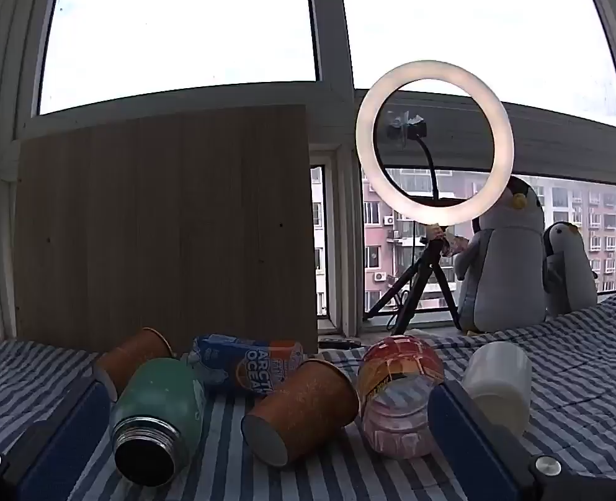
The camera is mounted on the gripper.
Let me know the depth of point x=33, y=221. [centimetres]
Approximately 56.9 centimetres
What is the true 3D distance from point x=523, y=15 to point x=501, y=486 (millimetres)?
Approximately 1046 millimetres
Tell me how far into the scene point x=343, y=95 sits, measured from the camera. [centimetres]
Approximately 65.3 centimetres
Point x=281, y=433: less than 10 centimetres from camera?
No
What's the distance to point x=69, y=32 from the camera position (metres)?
Approximately 0.622 metres
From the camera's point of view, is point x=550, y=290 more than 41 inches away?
No
